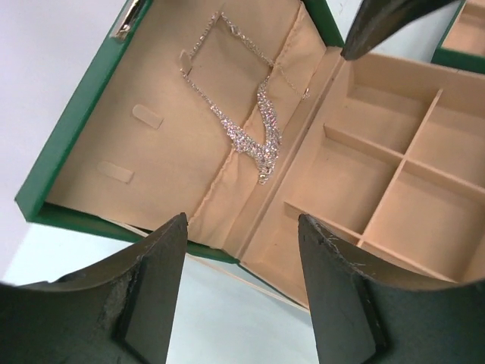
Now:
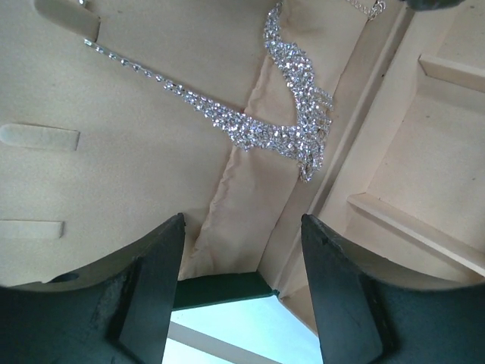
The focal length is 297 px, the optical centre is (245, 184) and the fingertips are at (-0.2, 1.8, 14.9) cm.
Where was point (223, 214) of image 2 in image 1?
[216, 192]
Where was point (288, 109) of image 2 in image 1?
[261, 135]
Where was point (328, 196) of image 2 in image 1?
[274, 195]
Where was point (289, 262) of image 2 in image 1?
[250, 235]
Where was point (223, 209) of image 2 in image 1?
[217, 189]
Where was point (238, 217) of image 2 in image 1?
[224, 197]
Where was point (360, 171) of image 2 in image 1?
[292, 184]
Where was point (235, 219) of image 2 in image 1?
[222, 198]
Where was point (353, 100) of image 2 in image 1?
[291, 140]
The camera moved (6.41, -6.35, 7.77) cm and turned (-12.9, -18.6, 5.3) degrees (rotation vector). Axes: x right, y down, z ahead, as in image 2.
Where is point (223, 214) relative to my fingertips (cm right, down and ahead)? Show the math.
In image 1: (216, 192)
Lens distortion: small
Without the rotation = (216, 192) rotated by (12.9, 18.6, -5.3) degrees = (312, 121)
Parallax in y = 121 - 214 = -93 px
Pixels from centre = 121 - 184 = -63 px
Depth = (focal length * move down - pixels from centre * move ahead) / parallax = (297 * (-6.35) - (-63) * 7.77) / (-93) = (-1885.95 - (-489.51)) / (-93) = -1396.44 / (-93) = 15.0 cm
Right of the camera = (x - centre x) * depth / focal length = (223 - 245) * 15.0 / 297 = -1.1 cm
Down from the camera = (y - centre y) * depth / focal length = (214 - 184) * 15.0 / 297 = 1.5 cm
From the fingertips = (right, down, depth) - fingertips = (-1.1, 1.5, 15.0) - (-0.2, 1.8, 14.9) = (-0.9, -0.3, 0.1) cm
Between the fingers? yes
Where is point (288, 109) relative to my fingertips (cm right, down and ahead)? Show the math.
In image 1: (261, 135)
Lens distortion: small
Without the rotation = (261, 135) rotated by (12.9, 18.6, -5.3) degrees = (359, 49)
Parallax in x = 359 - 288 = 71 px
Pixels from centre = 359 - 245 = 114 px
Depth = (focal length * move right - pixels from centre * move ahead) / parallax = (297 * 6.41 - 114 * 7.77) / 71 = (1903.77 - 885.78) / 71 = 1017.99 / 71 = 14.3 cm
Right of the camera = (x - centre x) * depth / focal length = (288 - 245) * 14.3 / 297 = 2.1 cm
Down from the camera = (y - centre y) * depth / focal length = (109 - 184) * 14.3 / 297 = -3.6 cm
From the fingertips = (right, down, depth) - fingertips = (2.1, -3.6, 14.3) - (-0.2, 1.8, 14.9) = (2.3, -5.4, -0.6) cm
Between the fingers? no
